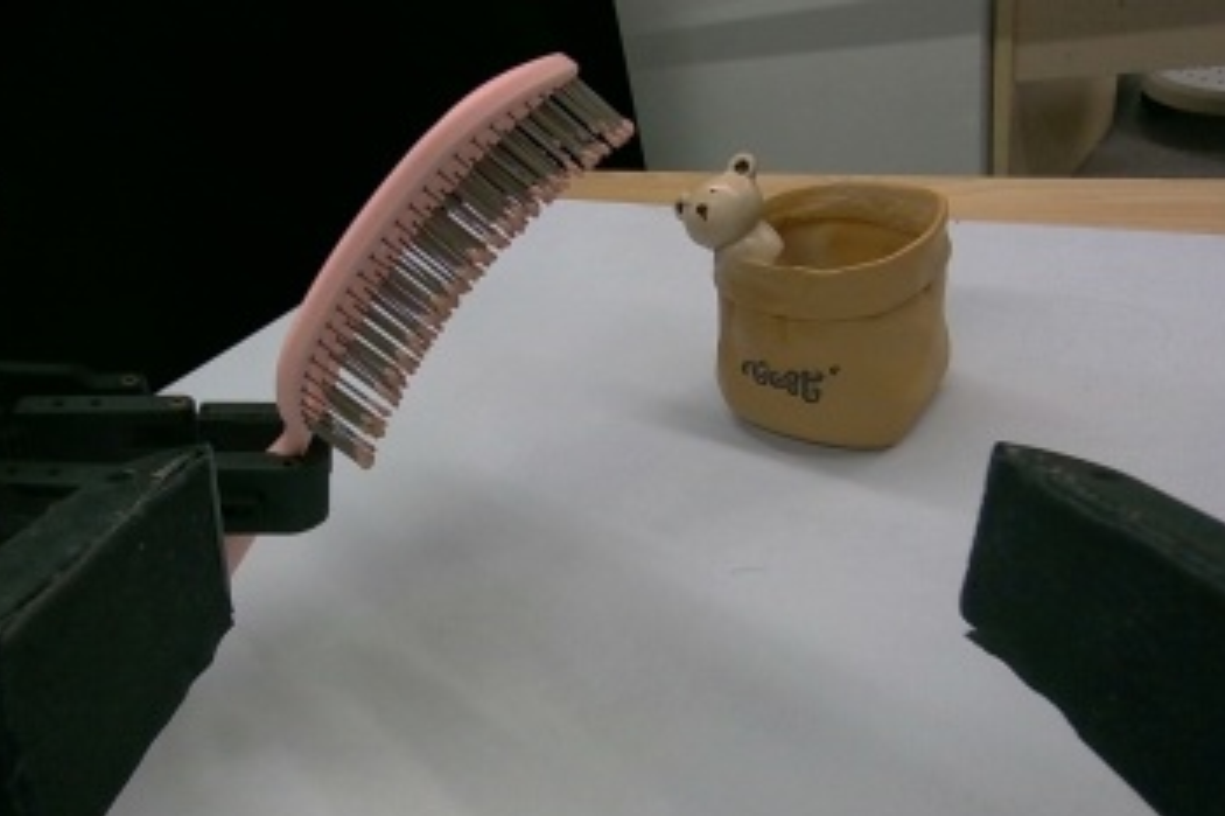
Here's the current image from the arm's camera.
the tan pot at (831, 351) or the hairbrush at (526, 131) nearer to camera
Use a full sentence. Measured from the camera, the closer of the tan pot at (831, 351) and the hairbrush at (526, 131) is the hairbrush.
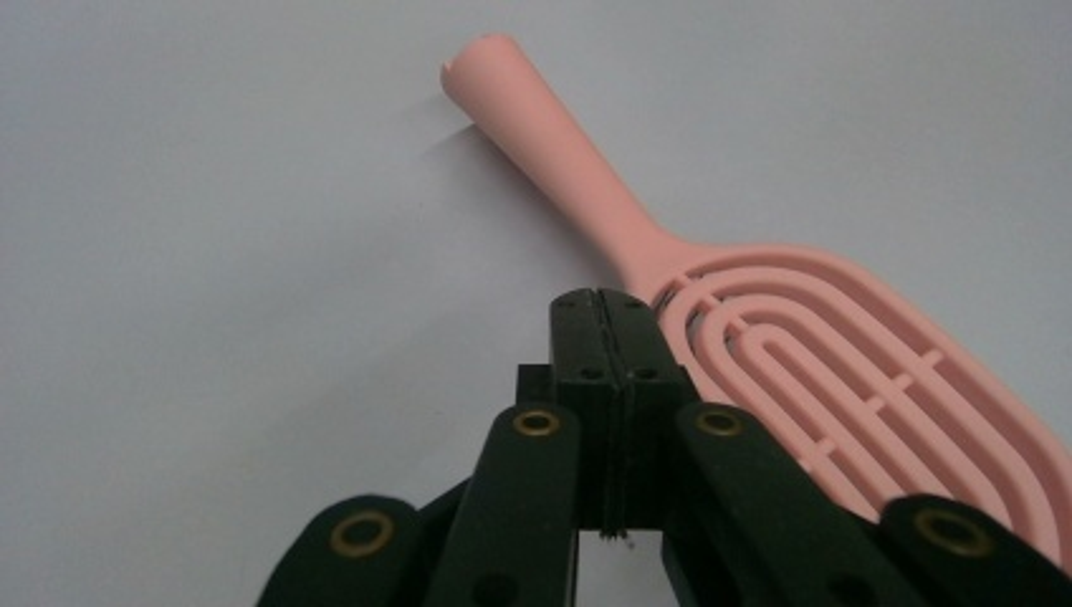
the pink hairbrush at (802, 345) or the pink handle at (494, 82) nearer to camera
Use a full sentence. Measured from the camera, the closer of the pink hairbrush at (802, 345) and the pink handle at (494, 82) is the pink hairbrush.
